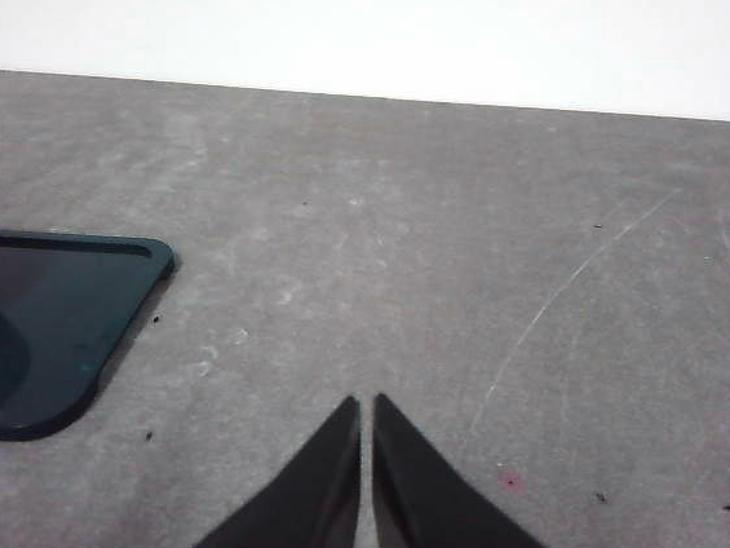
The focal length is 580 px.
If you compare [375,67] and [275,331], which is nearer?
[275,331]

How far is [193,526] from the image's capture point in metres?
0.221

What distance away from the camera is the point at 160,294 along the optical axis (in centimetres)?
34.4

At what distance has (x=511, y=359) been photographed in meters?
0.309

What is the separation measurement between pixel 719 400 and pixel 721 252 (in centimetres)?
16.4

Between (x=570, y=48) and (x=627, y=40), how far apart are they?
0.058m

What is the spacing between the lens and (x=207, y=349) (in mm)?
305

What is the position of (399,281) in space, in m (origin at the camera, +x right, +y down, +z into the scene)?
(0.022, 0.004, 0.366)

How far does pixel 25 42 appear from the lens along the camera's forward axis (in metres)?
0.675

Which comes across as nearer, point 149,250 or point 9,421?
point 9,421

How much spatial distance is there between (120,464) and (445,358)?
6.36 inches

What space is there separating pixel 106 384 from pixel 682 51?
0.642 metres

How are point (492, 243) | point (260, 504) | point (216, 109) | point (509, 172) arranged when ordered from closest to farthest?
1. point (260, 504)
2. point (492, 243)
3. point (509, 172)
4. point (216, 109)

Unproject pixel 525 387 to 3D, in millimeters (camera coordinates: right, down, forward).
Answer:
(80, 57, 292)

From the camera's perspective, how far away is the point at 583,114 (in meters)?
0.665

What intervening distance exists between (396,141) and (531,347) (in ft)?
1.009

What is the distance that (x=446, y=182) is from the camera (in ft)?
1.621

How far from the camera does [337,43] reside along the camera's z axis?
64.7cm

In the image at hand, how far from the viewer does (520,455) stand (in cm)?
25.6

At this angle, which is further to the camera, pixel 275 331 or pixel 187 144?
pixel 187 144

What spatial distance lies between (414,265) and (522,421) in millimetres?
139

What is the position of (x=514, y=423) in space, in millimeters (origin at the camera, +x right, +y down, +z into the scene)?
(70, 70, 272)

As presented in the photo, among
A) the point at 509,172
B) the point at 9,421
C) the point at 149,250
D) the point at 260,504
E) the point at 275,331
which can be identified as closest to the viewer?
the point at 260,504
